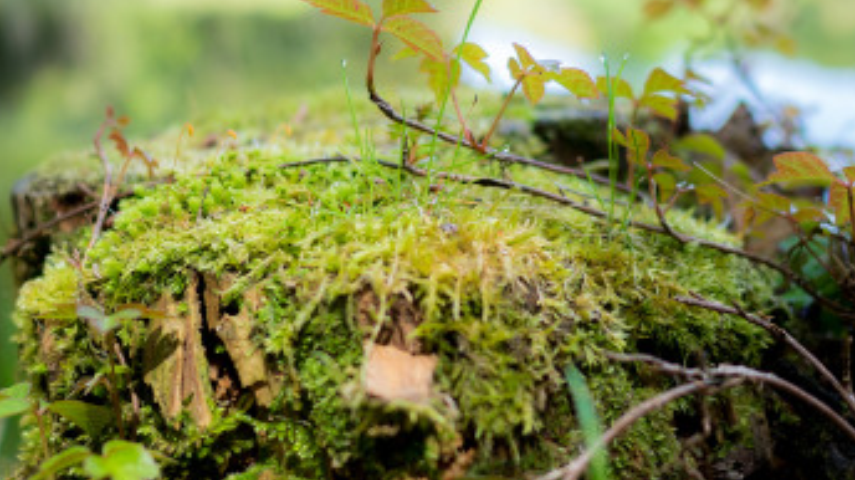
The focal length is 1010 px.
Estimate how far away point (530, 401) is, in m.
0.48
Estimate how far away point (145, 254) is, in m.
0.55
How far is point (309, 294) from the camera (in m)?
0.51
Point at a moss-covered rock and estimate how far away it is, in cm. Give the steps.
Location: (361, 351)
Opposite edges: (26, 366), (756, 336)
Span in the image = √((756 - 26)² + (366 - 336)²) = 731 px
True span ≈ 38.0 cm
Distance from the camera = focal length · true span / span in the image = 1010 · 38.0 / 731 = 52.5 cm
